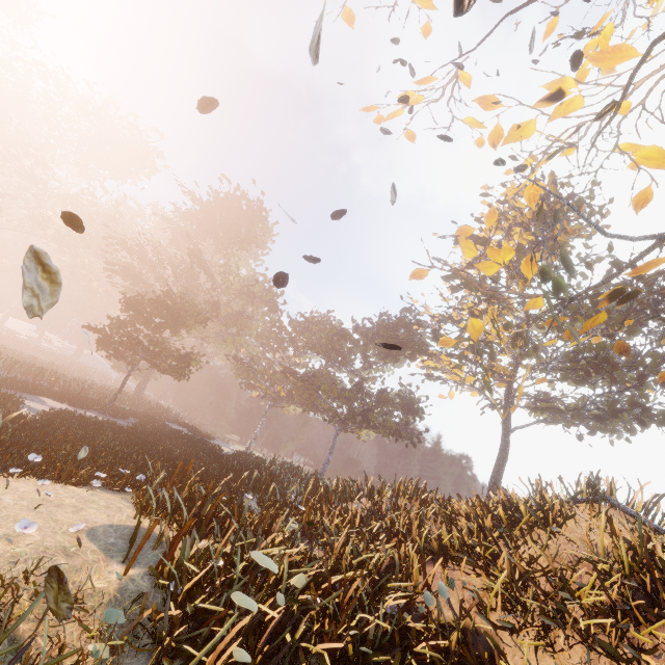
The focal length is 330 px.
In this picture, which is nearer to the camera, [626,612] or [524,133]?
[626,612]

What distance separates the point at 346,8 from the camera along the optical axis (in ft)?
29.1

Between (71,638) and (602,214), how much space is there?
38475mm

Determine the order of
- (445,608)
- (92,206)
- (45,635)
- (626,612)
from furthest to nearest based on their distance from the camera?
1. (92,206)
2. (445,608)
3. (626,612)
4. (45,635)

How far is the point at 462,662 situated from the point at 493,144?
536 inches

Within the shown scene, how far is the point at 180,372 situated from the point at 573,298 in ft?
70.2

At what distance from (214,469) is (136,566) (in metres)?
8.98

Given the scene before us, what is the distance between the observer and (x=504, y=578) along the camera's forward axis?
6.84 m

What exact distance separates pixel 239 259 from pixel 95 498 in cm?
3474

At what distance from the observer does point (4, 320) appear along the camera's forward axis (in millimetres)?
62594

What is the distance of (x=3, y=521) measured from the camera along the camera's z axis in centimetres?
520

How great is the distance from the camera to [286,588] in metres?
6.20

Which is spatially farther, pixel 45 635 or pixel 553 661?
pixel 553 661

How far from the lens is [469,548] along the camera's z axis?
29.0 ft

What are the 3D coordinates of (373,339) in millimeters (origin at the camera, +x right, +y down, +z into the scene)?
(4197, 691, 34000)

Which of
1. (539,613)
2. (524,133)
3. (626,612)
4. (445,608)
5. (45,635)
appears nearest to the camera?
(45,635)

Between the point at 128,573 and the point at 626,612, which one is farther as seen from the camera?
the point at 626,612

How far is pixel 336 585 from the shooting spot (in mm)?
6789

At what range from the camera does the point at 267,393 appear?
133ft

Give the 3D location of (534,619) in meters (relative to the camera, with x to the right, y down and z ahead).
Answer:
(3.96, 5.63, 6.52)

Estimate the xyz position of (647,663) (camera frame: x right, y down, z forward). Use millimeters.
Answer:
(4927, 5171, 5195)

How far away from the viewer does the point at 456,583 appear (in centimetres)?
799

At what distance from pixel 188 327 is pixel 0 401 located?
11874 mm
